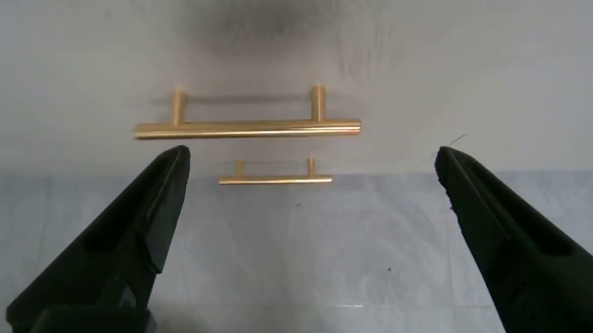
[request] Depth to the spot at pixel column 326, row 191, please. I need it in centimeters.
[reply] Roughly 64.3 cm
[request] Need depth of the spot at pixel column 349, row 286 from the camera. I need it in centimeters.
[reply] Roughly 61.5 cm
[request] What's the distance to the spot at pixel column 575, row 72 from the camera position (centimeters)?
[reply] Roughly 23.9 cm
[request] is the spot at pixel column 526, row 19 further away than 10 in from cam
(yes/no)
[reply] No
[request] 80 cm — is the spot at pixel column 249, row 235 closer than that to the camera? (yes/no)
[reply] Yes
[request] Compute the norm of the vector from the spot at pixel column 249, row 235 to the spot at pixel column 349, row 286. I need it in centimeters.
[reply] Roughly 20.8 cm
